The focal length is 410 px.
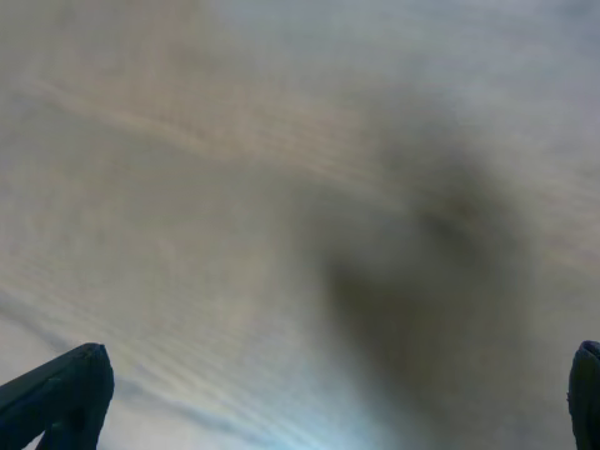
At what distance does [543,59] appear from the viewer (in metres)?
0.353

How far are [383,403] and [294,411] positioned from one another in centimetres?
5.8

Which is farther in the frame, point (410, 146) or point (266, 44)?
point (266, 44)

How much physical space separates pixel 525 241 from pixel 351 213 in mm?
127

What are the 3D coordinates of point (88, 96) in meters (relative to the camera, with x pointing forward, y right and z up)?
(0.414, -0.216, 0.130)

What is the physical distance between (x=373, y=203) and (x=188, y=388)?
0.624ft

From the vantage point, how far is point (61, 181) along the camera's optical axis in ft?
1.219

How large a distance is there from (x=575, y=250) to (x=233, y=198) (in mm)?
258

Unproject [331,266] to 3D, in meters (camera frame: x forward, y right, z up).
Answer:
(0.300, 0.024, -0.031)

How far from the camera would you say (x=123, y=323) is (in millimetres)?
306

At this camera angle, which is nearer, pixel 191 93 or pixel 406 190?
pixel 406 190

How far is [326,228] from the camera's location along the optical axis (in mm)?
314

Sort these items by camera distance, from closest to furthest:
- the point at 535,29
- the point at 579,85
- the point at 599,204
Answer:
the point at 599,204 < the point at 579,85 < the point at 535,29

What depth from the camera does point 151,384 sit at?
0.931 feet

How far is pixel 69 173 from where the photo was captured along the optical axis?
14.74 inches

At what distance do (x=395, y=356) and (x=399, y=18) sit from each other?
322mm

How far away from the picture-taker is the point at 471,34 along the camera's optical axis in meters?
0.376

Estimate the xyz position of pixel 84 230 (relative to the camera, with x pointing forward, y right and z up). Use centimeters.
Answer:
(34.5, -18.3, -0.5)

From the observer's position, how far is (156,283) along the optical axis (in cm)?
31.5

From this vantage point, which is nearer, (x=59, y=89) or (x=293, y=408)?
(x=293, y=408)

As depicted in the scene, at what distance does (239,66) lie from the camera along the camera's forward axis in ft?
1.317

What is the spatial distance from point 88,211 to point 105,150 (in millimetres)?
64

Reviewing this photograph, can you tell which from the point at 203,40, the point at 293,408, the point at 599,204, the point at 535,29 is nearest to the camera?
the point at 293,408
